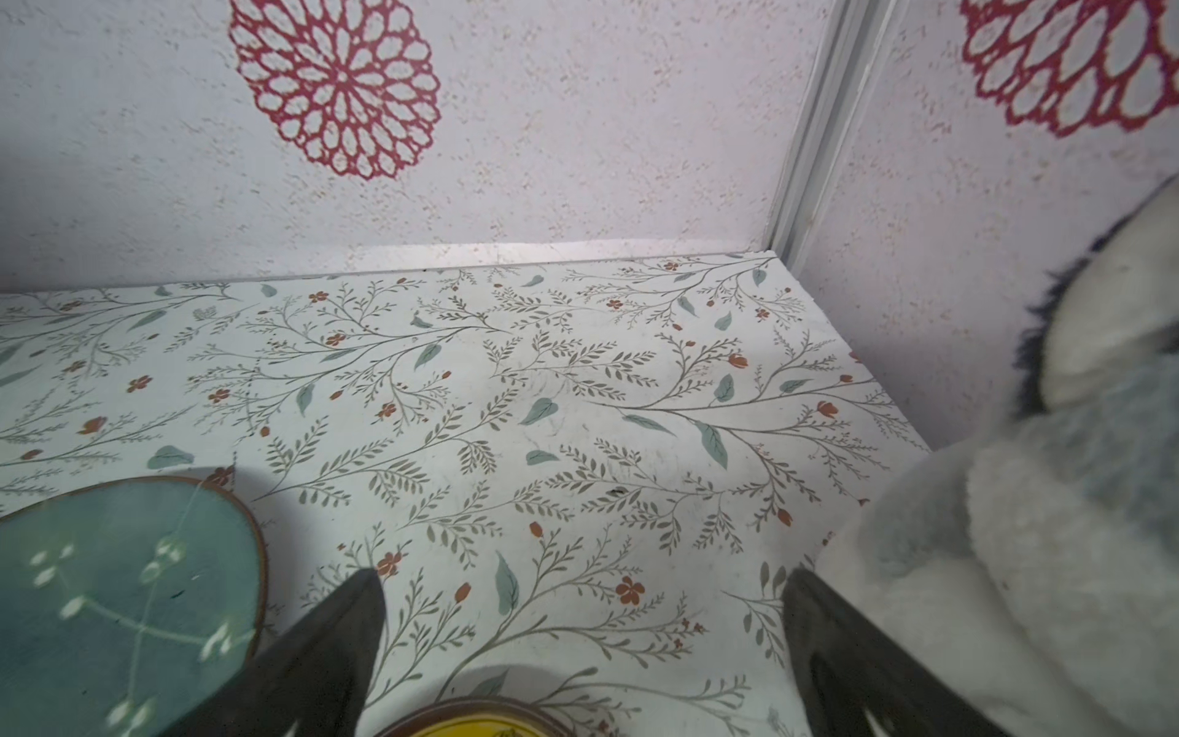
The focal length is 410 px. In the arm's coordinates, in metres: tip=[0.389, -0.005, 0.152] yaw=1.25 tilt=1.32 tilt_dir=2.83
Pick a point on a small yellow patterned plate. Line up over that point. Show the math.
Small yellow patterned plate: at (464, 710)
Going straight down, the gripper lands at: (593, 733)
Offset right in the picture ≈ -0.059 m
Offset up in the picture ≈ 0.006 m
Picture right, in the arm's axes = (cos(yaw), sin(yaw)) = (cos(1.25), sin(1.25)) = (0.315, 0.949)
Picture up, in the arm's axes = (-sin(yaw), cos(yaw)) = (-0.949, 0.315)
Move = offset right × picture right + offset up × picture up = -0.059 × (0.315, 0.949) + 0.006 × (-0.949, 0.315) = (-0.024, -0.054) m
Goal = tip + move = (0.389, -0.005) + (-0.024, -0.054) = (0.365, -0.059) m
Distance to move = √((-0.024)² + (-0.054)²) = 0.059 m
Already lined up (within 0.02 m)? 0.059 ≥ 0.02, so no
